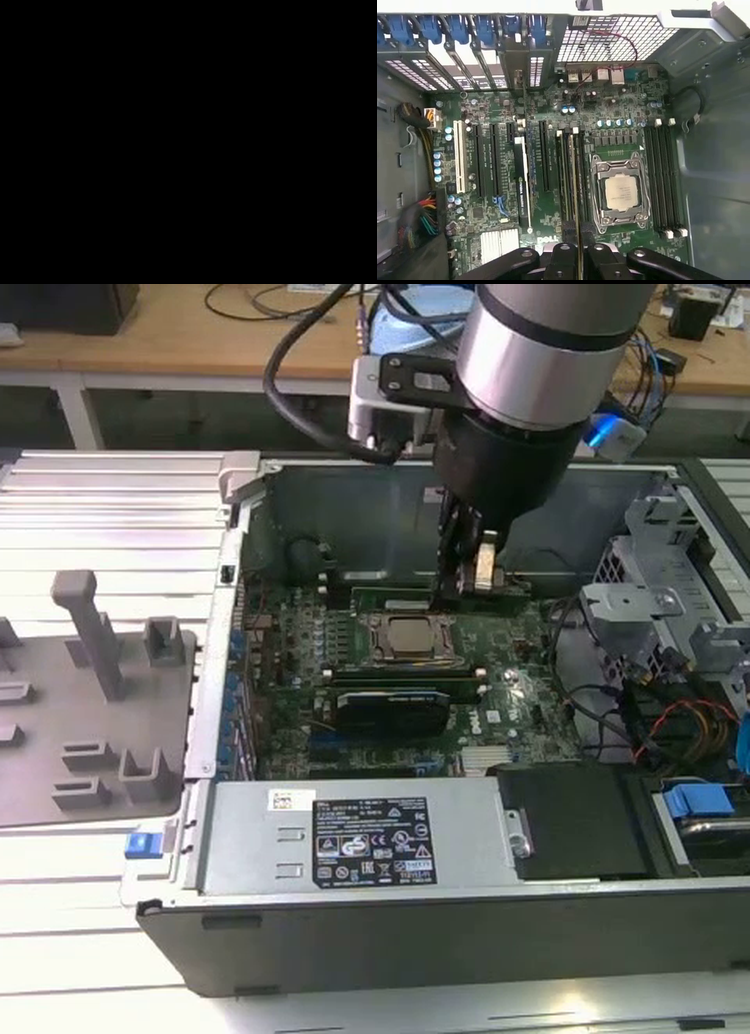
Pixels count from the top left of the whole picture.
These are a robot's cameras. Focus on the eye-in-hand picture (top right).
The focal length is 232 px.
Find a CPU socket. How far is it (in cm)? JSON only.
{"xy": [621, 193], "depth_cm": 30.1}
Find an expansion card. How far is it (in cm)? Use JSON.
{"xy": [519, 175], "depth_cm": 22.4}
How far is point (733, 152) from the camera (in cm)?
23.5
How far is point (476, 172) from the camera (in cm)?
27.6
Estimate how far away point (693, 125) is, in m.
0.293
